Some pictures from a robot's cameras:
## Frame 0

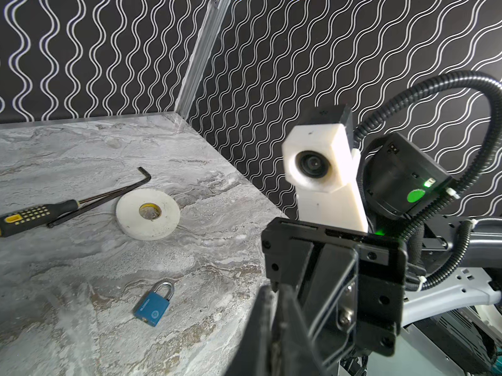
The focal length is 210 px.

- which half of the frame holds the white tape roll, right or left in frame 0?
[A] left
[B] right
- [A] left
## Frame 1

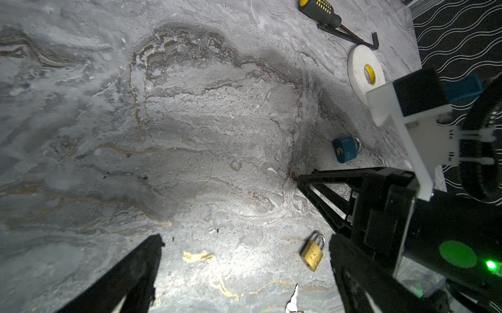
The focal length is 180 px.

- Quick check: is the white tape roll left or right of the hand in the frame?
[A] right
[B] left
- [A] right
